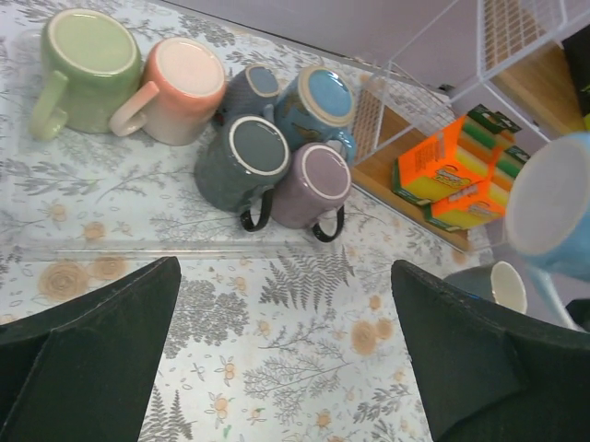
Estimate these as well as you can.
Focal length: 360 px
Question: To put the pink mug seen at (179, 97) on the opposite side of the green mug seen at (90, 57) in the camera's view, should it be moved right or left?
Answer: Left.

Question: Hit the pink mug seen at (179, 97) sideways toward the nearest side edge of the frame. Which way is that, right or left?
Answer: Left.

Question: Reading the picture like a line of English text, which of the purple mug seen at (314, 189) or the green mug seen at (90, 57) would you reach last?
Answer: The purple mug.

